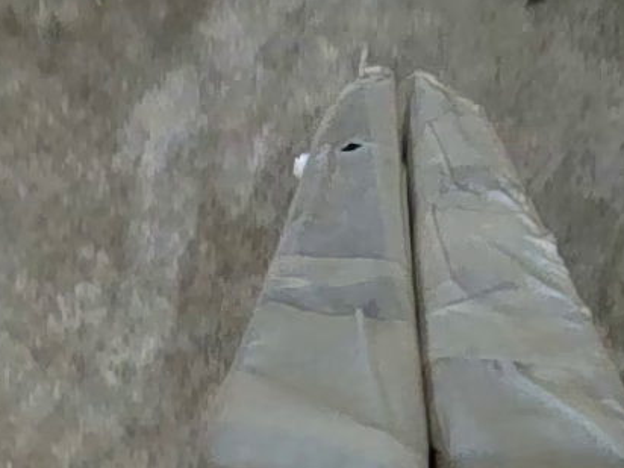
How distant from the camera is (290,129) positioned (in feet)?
2.106

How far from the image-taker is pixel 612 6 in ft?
2.142

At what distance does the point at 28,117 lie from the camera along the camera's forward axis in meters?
0.642

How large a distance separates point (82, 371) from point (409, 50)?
0.974 ft

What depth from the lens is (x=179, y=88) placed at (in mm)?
645

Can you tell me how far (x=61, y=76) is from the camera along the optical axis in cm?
64.5

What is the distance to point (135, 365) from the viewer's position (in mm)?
630

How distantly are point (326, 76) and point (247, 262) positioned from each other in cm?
13.3

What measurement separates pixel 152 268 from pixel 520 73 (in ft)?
0.901

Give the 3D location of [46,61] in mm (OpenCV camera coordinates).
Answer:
(-178, -115, 646)

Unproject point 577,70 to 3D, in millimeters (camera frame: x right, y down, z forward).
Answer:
(177, -109, 649)

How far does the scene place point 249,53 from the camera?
648 mm

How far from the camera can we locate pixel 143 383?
24.75 inches

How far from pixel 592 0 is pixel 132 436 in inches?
16.40

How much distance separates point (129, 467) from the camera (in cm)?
62.4

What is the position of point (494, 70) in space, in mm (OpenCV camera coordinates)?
(121, -109, 648)

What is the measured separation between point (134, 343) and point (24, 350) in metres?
0.070
